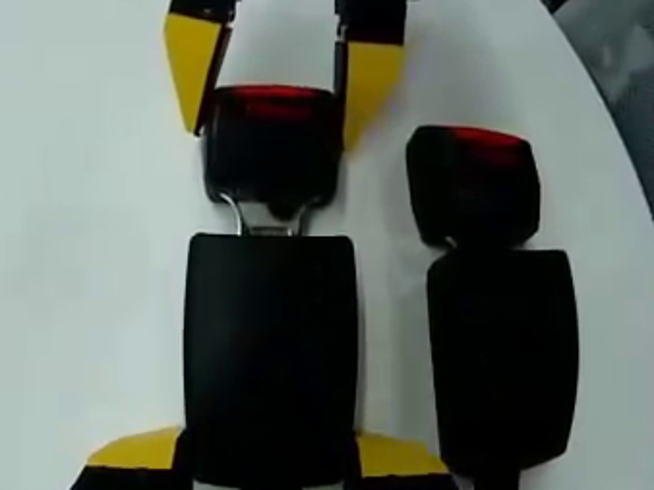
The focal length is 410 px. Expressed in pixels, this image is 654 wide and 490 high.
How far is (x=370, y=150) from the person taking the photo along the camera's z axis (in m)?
0.18

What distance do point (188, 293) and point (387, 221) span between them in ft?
0.28

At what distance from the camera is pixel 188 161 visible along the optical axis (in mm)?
162

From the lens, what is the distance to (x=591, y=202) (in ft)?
0.62

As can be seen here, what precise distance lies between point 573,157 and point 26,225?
0.28 m

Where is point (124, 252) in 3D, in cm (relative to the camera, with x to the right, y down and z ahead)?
(-7.7, 0.3, 14.3)

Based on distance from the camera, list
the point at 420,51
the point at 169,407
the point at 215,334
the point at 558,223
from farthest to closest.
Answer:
the point at 420,51, the point at 558,223, the point at 169,407, the point at 215,334

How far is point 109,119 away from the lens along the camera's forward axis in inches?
6.51

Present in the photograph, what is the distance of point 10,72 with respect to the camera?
0.556 feet

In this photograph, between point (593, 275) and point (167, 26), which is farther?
point (593, 275)

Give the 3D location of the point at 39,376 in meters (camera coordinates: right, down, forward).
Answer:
(-0.105, 0.051, 0.120)

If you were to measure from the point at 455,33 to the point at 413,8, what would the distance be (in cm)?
3.2

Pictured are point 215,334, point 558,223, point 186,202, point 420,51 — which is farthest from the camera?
point 420,51

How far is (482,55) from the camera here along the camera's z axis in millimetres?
219

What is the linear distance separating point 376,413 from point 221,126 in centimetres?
11.8

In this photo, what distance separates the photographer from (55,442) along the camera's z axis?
11.2 cm

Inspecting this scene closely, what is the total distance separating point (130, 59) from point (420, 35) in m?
0.17

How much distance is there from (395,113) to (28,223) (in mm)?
176

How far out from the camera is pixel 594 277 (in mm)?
172

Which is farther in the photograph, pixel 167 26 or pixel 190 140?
pixel 190 140

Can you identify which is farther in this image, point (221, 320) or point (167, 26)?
point (167, 26)

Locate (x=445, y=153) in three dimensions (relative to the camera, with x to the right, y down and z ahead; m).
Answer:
(0.045, -0.033, 0.147)

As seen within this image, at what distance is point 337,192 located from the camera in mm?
166
